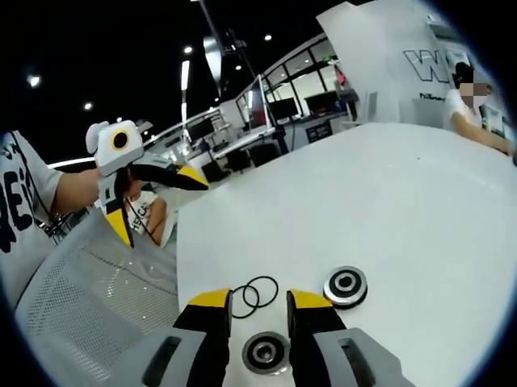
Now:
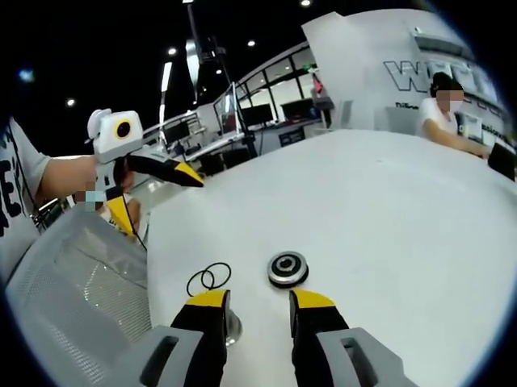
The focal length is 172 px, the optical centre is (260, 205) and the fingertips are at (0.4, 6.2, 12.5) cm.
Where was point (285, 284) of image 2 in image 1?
[343, 305]
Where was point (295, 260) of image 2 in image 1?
[355, 278]
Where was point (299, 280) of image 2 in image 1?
[357, 301]
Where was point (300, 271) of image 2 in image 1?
[360, 291]
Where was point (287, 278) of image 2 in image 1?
[346, 299]
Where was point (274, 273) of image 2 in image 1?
[332, 293]
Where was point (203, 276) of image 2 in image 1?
[245, 293]
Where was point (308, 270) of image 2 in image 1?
[367, 288]
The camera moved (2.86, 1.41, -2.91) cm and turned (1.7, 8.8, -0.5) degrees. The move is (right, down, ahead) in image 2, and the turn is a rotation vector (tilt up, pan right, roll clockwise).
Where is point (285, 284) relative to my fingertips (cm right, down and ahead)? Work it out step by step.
In image 1: (343, 305)
Lens distortion: too large to triangulate
Estimated depth ≈ 15.3 cm
Right of the camera ≈ 2.5 cm
Down from the camera ≈ 7.6 cm
From the fingertips = (right, down, depth) - fingertips = (2.5, 7.6, 15.3) - (0.4, 6.2, 12.5) = (2.1, 1.4, 2.8) cm
Would the fingertips close on that exact spot? no
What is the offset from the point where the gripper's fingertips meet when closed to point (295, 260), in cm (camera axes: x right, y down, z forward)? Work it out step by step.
In image 1: (355, 278)
Lens distortion: too large to triangulate
Estimated depth ≈ 16.8 cm
Right of the camera ≈ 3.6 cm
Down from the camera ≈ 5.7 cm
From the fingertips = (right, down, depth) - fingertips = (3.6, 5.7, 16.8) - (0.4, 6.2, 12.5) = (3.2, -0.5, 4.3) cm
Would the fingertips close on that exact spot? no
